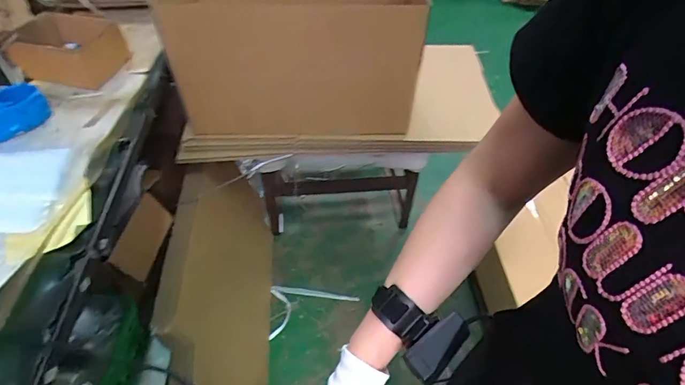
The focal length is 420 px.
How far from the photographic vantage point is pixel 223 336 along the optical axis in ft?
4.31

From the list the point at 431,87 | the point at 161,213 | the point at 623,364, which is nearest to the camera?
the point at 623,364

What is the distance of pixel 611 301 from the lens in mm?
208

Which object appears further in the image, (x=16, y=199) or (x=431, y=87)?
(x=431, y=87)

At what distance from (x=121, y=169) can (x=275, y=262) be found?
898mm

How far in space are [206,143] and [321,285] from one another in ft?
2.32

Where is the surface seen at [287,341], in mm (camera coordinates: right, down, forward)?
(-186, 502, 1410)

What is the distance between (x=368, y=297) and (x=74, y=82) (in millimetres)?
1116

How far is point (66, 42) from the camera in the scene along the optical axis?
93.4 cm

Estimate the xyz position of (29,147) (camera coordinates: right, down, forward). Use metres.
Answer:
(-0.563, -0.081, 0.755)

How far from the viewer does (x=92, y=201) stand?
69.6cm

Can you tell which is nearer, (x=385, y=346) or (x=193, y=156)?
(x=385, y=346)

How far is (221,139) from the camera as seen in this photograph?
3.856 ft

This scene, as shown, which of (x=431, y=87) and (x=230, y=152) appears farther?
(x=431, y=87)

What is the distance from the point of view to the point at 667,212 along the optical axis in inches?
7.49

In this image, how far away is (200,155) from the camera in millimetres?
1172

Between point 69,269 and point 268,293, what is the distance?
94.6 cm

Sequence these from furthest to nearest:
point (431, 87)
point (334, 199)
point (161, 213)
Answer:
1. point (334, 199)
2. point (431, 87)
3. point (161, 213)

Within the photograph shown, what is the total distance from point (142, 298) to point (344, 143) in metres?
0.66

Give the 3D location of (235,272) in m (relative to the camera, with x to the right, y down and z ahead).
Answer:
(-0.350, 0.261, 1.369)

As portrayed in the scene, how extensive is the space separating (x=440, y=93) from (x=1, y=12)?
1380 millimetres

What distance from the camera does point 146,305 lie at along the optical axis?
103.5 cm

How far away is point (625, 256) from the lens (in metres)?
0.20
